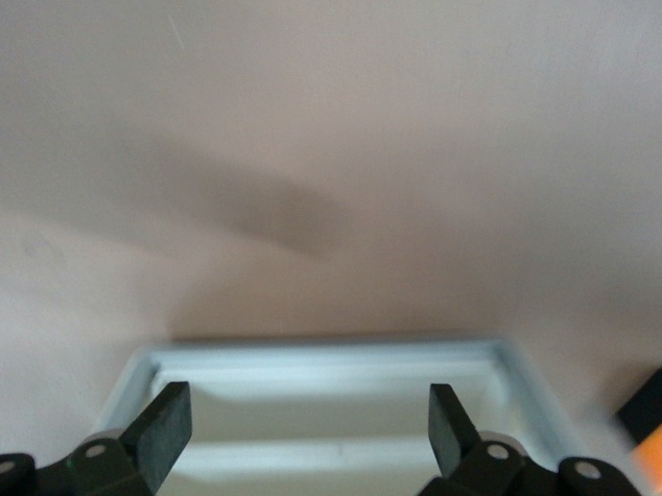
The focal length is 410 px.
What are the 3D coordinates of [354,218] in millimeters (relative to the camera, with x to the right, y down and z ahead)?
(15, -19, 259)

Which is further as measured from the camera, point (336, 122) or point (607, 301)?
point (607, 301)

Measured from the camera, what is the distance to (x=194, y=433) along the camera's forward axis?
33.3 centimetres

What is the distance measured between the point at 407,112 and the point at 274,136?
3.01 inches

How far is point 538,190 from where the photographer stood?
24.8 cm

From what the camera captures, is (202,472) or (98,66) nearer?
(98,66)

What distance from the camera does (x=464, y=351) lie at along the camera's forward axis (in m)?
0.292

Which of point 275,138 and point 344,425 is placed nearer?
point 275,138

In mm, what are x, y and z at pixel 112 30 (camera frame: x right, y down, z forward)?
(-111, -110, 206)

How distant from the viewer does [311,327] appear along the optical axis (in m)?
0.307

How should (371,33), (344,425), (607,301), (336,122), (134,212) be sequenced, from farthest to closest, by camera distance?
1. (344,425)
2. (607,301)
3. (134,212)
4. (336,122)
5. (371,33)

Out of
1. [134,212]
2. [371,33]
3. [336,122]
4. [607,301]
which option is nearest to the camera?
[371,33]

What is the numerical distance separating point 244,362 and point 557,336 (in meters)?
0.239

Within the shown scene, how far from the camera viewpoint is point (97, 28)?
0.206 metres

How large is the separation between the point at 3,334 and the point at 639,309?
48.4 centimetres

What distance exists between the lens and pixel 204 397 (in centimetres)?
31.1

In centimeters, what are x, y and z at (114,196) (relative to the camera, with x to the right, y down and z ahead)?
(-13.6, -3.2, 25.4)

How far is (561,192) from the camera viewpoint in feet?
0.813

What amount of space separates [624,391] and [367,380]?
0.227 metres

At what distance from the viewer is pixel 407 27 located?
8.01 inches

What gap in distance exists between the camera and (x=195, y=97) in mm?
223

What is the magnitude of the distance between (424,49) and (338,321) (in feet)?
0.618

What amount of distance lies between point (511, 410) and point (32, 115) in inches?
13.87
